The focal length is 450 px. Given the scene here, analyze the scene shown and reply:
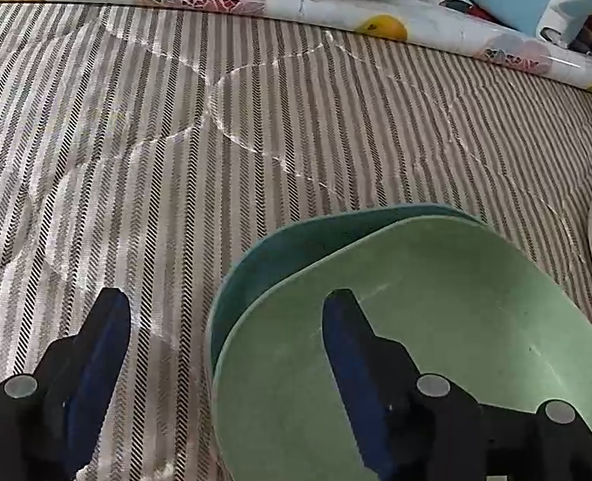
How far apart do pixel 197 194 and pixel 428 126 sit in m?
0.148

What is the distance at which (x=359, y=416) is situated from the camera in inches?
3.43

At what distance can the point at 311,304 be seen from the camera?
14.6 centimetres

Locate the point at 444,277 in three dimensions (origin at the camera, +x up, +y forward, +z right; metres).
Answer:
(-0.016, 0.179, 0.061)

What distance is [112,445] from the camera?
14.3 centimetres

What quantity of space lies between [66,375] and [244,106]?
0.182 m

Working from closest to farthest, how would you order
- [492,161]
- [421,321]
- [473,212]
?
[421,321], [473,212], [492,161]

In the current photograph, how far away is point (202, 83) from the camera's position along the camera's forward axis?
23.1cm

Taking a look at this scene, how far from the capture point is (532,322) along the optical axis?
0.173 m

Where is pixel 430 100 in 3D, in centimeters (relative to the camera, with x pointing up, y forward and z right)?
(8.8, 27.5, 8.9)

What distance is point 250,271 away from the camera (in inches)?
5.68

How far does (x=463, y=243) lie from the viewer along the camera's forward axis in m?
0.175

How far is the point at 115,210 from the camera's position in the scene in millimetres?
184

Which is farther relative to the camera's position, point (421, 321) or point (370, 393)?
point (421, 321)

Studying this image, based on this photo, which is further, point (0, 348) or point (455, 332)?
point (455, 332)

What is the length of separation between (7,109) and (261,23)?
16.7cm

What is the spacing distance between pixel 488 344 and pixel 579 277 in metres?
0.118
